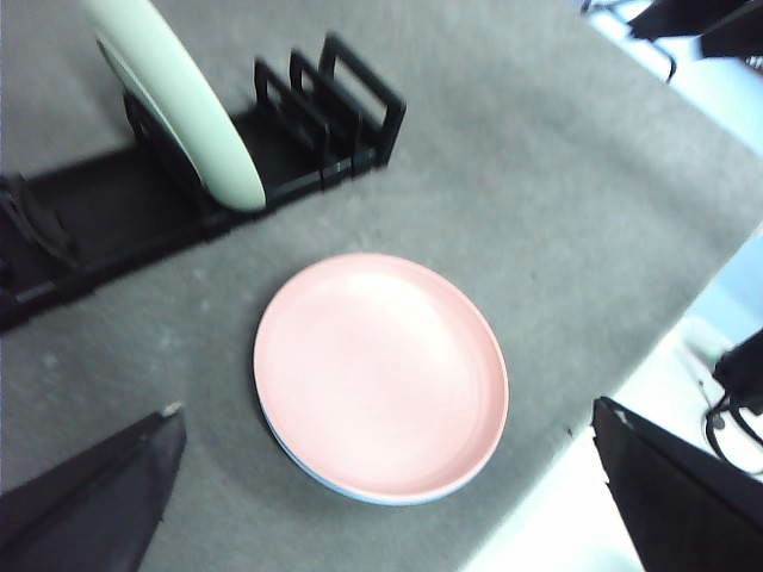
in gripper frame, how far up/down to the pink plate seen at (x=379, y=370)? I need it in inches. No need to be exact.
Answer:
6 down
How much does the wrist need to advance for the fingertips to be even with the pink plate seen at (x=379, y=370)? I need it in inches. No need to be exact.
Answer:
11
